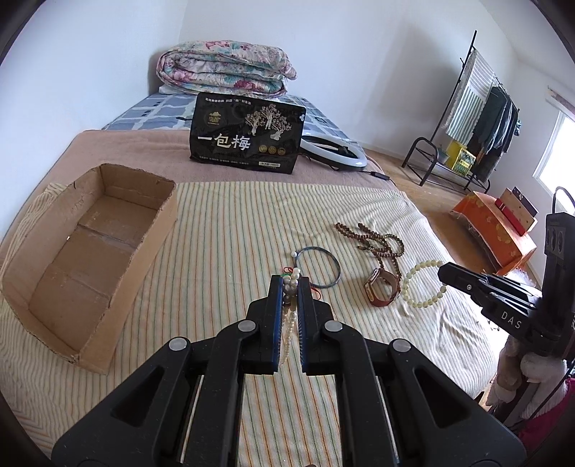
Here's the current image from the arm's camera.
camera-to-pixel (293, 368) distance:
19.9 cm.
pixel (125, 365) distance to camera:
14.4 cm.
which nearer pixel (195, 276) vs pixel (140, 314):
Pixel (140, 314).
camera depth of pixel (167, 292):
22.1 cm.
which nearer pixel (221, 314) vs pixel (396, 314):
Pixel (221, 314).
